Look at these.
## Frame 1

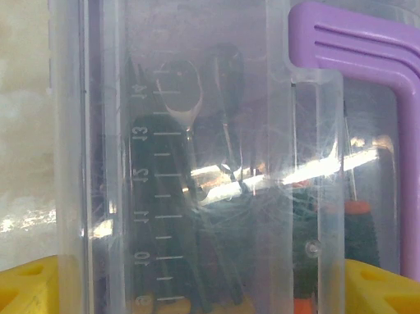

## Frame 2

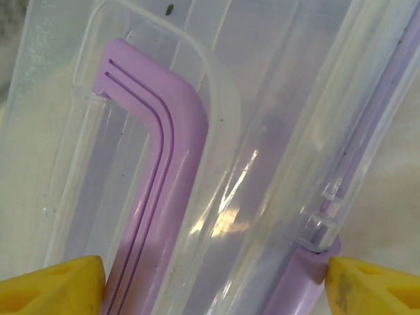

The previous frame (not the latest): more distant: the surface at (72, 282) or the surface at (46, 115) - The surface at (46, 115).
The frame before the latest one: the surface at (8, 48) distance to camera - 180mm.
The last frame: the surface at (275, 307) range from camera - 91mm.
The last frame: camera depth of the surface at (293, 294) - 90mm.
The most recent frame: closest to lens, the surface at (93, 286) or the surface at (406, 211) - The surface at (93, 286).
